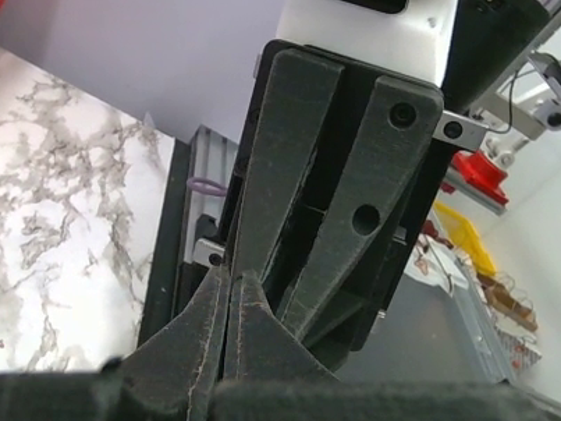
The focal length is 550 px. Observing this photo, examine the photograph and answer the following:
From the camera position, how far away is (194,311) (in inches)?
4.36

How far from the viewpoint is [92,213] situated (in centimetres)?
56.5

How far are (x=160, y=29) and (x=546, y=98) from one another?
61.2 centimetres

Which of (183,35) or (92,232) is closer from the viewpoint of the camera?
(92,232)

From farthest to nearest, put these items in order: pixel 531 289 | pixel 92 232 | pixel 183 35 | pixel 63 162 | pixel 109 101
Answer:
pixel 531 289 → pixel 109 101 → pixel 183 35 → pixel 63 162 → pixel 92 232

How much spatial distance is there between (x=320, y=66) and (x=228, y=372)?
10.8cm

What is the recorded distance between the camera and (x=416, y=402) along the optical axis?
33 mm

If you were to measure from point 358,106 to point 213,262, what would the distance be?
0.087 m

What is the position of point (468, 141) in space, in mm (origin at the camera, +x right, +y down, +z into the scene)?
(59, -22, 175)

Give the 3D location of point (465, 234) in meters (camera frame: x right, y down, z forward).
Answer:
(1.011, 0.134, 3.026)

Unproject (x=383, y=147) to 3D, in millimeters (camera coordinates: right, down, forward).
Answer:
(30, -18, 161)

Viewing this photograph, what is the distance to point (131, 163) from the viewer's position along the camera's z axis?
0.671 metres

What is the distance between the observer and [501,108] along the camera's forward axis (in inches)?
33.98

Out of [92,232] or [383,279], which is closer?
[383,279]

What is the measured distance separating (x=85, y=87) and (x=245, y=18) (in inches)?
9.83

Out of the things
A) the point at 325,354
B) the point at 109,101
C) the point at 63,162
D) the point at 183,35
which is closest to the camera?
the point at 325,354

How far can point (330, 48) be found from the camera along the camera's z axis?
7.04 inches

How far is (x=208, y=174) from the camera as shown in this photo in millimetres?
757

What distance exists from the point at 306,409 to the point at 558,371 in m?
2.716

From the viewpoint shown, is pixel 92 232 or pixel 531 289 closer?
pixel 92 232

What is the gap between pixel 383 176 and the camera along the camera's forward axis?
0.160 m

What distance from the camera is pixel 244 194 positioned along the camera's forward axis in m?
0.165

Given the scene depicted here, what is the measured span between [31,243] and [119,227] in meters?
0.102
